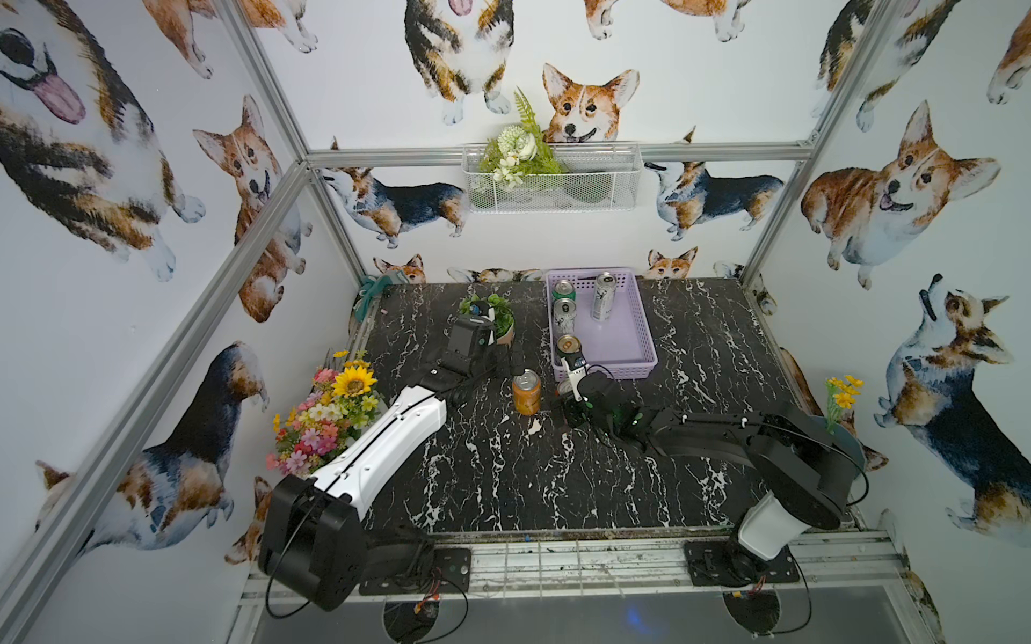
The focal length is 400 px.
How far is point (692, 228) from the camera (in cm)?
114.1
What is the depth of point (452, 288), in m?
1.235
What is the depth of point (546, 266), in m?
1.236
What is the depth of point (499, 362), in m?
0.751
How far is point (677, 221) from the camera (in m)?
1.126
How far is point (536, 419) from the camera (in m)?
0.953
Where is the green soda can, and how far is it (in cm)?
(563, 288), 107.4 cm
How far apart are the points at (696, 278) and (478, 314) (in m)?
0.808
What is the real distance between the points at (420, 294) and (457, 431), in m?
0.479
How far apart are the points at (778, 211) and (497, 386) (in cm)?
87.9
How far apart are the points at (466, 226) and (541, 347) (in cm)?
39.9
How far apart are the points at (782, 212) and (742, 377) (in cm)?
45.2
